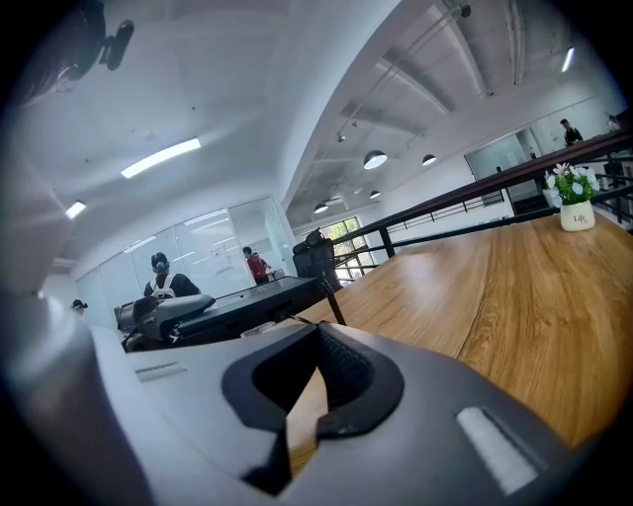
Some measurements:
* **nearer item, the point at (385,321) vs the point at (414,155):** point at (385,321)
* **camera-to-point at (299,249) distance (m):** 2.4
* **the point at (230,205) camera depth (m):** 2.5
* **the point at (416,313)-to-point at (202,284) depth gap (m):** 1.9
